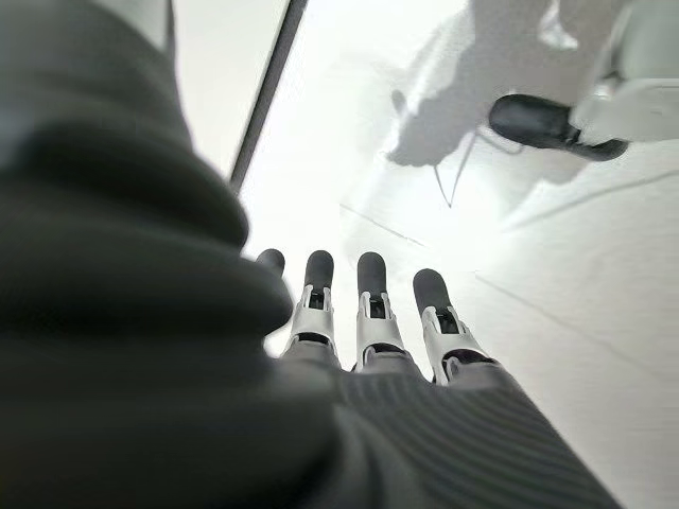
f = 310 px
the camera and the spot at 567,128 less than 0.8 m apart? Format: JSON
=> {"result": true}
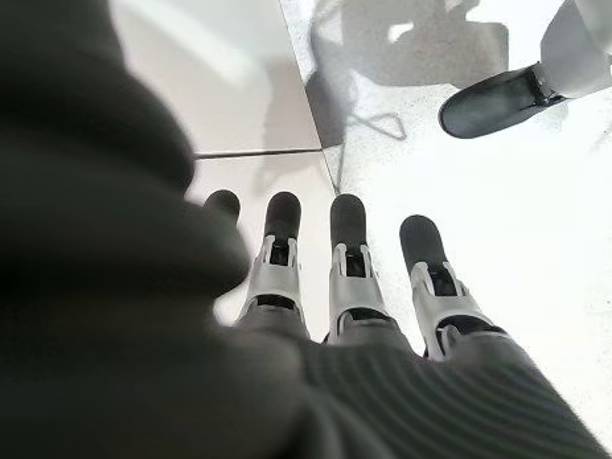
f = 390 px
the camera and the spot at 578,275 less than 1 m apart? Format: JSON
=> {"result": true}
